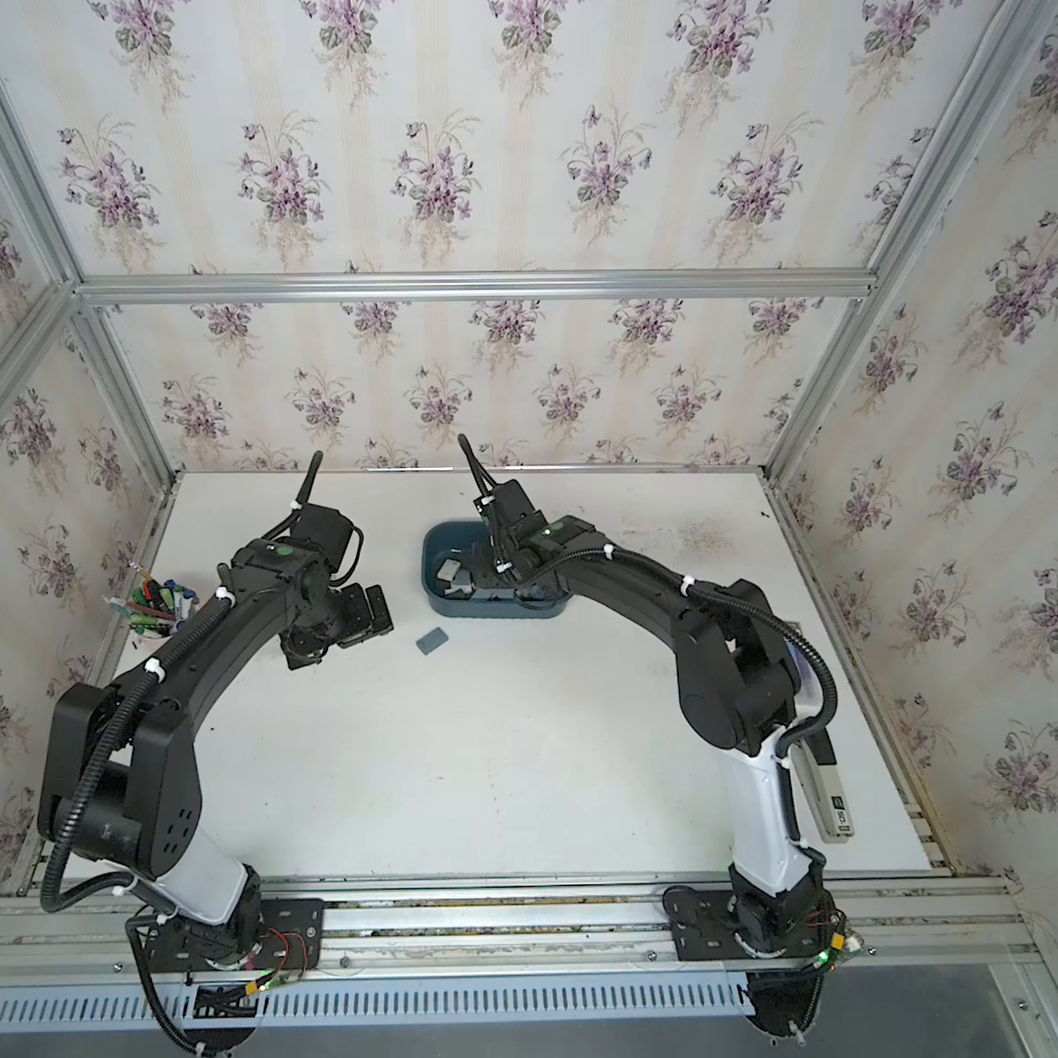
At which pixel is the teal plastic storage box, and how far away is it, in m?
(448, 592), 1.028 m
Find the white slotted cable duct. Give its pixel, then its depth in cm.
(21, 1010), 69.4 cm
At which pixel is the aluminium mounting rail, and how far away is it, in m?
(502, 928), 0.754 m
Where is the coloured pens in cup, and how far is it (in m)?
(150, 609), 0.887 m
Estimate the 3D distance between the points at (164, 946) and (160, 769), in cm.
44.4
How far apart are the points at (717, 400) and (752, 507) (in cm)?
20.6
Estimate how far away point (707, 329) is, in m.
1.063
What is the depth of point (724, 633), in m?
0.545
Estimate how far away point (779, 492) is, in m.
1.260
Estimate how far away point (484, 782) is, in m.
0.857
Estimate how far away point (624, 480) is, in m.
1.234
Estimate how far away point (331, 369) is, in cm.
110.0
